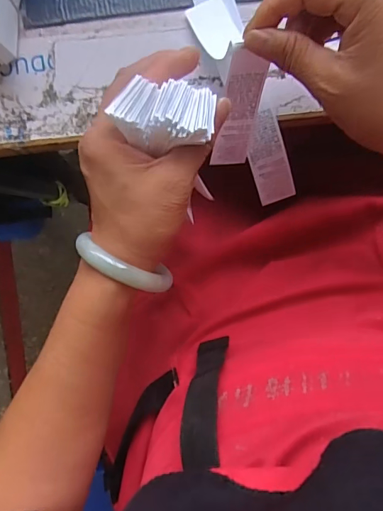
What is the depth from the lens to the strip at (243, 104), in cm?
29.4
